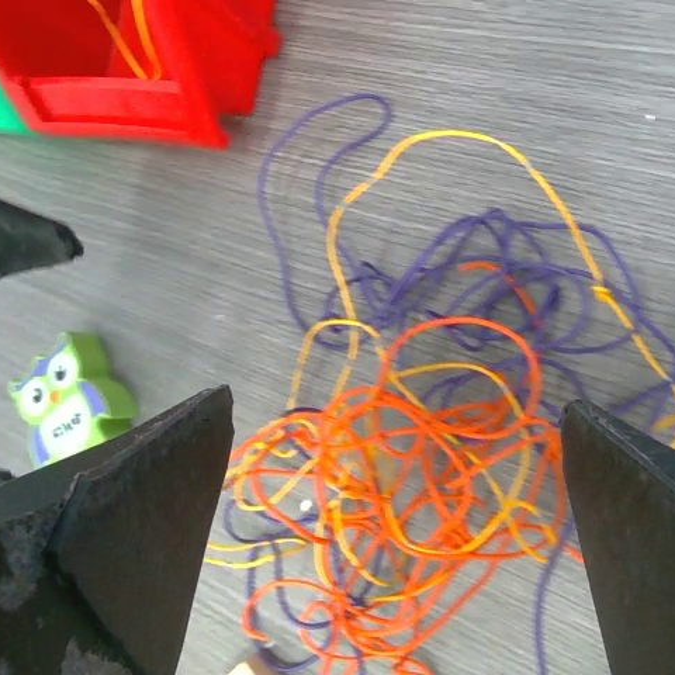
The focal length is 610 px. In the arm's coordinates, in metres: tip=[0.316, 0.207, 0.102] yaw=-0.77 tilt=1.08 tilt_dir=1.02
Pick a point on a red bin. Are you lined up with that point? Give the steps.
Red bin: pixel (172, 49)
Spot straight below the gripper: (488, 417)
Offset right in the image: about -0.102 m
Offset up in the image: about 0.138 m
Image right, in the arm's axes = (cos(yaw), sin(yaw)) = (cos(-0.77), sin(-0.77)) = (0.718, -0.696)
Image up, in the arm's axes = (-sin(yaw), cos(yaw)) = (0.696, 0.718)
Move = offset right * image right + offset up * image up = -0.102 * (0.718, -0.696) + 0.138 * (0.696, 0.718) = (0.023, 0.170) m
New position = tip + move = (0.316, 0.207) + (0.023, 0.170) = (0.339, 0.377) m
Distance to move = sqrt(0.023^2 + 0.170^2) = 0.172 m
Lined up (within 0.02 m)? 0.172 >= 0.02, so no
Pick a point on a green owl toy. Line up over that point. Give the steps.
Green owl toy: pixel (76, 407)
Spot straight below the gripper: (488, 417)
Offset right in the image: about -0.197 m
Offset up in the image: about 0.006 m
Image right, in the arm's axes = (cos(yaw), sin(yaw)) = (cos(-0.77), sin(-0.77)) = (0.718, -0.696)
Image up, in the arm's axes = (-sin(yaw), cos(yaw)) = (0.696, 0.718)
Move = offset right * image right + offset up * image up = -0.197 * (0.718, -0.696) + 0.006 * (0.696, 0.718) = (-0.137, 0.141) m
New position = tip + move = (0.316, 0.207) + (-0.137, 0.141) = (0.179, 0.348) m
Distance to move = sqrt((-0.137)^2 + 0.141^2) = 0.197 m
Lined up to begin with (within 0.02 m)? 0.197 >= 0.02, so no
